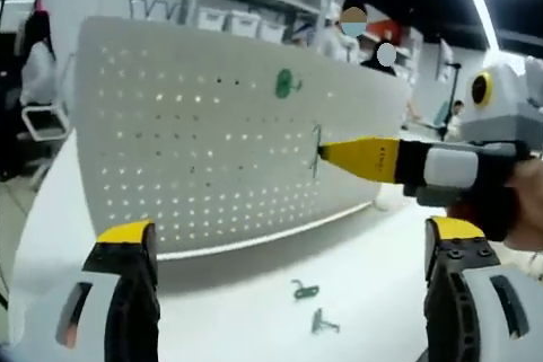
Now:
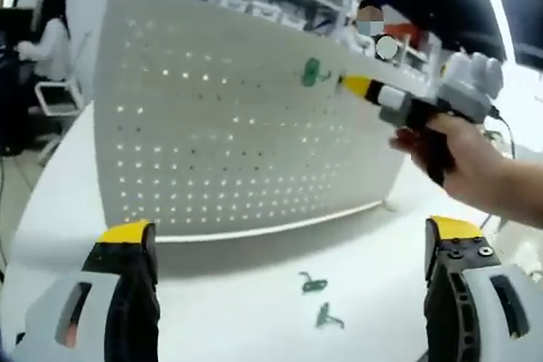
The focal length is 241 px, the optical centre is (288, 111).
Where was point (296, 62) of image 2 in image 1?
[269, 75]
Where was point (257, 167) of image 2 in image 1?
[240, 181]
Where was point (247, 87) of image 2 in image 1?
[222, 103]
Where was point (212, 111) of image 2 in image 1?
[190, 129]
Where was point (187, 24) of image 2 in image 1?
[158, 46]
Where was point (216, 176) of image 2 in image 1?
[200, 192]
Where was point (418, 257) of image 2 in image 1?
[415, 258]
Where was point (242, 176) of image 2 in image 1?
[225, 190]
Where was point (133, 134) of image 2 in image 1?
[116, 158]
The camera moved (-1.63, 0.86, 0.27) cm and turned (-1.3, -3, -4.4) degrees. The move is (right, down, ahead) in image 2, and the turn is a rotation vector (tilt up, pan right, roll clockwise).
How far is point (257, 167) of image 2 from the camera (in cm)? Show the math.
In image 1: (240, 181)
Lens distortion: small
Corrected for the turn = (240, 181) rotated by (1.3, 3, 4.4) degrees = (248, 171)
Parallax in x = 248 - 257 = -9 px, too small to triangulate
Estimated depth: about 37.1 cm
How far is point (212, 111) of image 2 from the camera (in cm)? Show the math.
In image 1: (190, 129)
Lens distortion: too large to triangulate
Estimated depth: about 30.4 cm
